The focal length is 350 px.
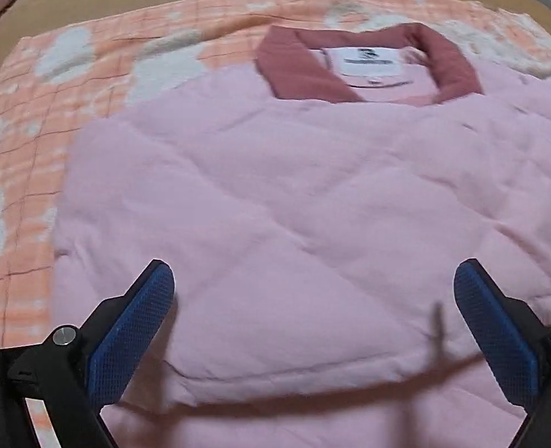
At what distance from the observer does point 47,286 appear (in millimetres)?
217

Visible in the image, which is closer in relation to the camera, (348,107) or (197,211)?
(197,211)

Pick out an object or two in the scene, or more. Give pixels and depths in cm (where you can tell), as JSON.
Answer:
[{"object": "dark rose collar", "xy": [290, 65], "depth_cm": 29.2}, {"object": "orange-and-white blanket", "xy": [4, 172]}, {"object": "pink quilted jacket", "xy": [313, 194], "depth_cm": 16.5}]

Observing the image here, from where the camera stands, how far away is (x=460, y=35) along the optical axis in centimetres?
40.3

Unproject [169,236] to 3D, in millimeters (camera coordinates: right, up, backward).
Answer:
(-48, -7, -152)

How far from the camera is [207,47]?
0.366 metres

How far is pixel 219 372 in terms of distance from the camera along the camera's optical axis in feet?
0.390

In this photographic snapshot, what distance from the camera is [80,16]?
17.02 inches

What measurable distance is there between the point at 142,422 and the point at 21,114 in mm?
355

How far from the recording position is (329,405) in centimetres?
15.8

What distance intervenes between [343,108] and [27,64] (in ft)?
1.471

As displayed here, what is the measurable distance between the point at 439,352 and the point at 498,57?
0.467 meters

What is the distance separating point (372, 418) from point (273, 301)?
0.089m

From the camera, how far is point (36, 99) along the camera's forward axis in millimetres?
319

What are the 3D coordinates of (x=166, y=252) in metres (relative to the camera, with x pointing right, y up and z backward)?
(-0.048, -0.013, -0.147)

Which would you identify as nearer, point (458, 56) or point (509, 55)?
point (458, 56)

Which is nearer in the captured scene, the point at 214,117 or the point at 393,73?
the point at 214,117

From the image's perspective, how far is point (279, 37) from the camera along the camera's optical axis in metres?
0.313
